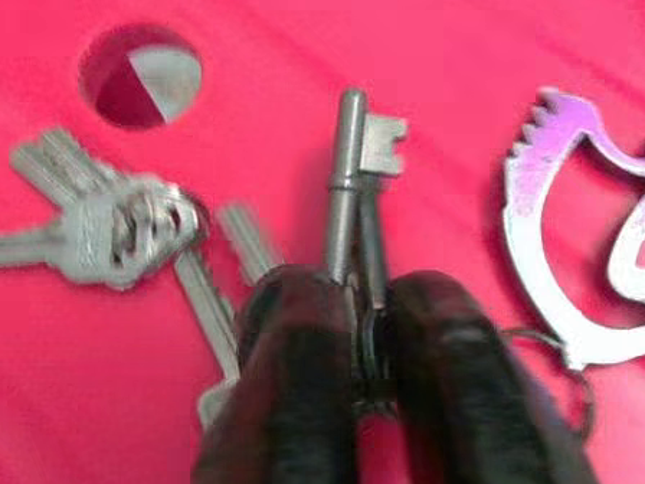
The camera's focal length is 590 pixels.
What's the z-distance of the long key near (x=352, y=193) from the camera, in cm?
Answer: 11.7 centimeters
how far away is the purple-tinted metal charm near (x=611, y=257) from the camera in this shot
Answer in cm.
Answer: 11.4 centimeters
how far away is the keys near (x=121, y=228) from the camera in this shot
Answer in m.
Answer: 0.118 meters
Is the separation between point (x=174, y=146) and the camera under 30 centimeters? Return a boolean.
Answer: True
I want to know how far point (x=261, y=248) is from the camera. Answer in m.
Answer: 0.115 meters
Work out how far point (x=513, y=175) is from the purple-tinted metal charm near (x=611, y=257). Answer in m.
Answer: 0.026 meters
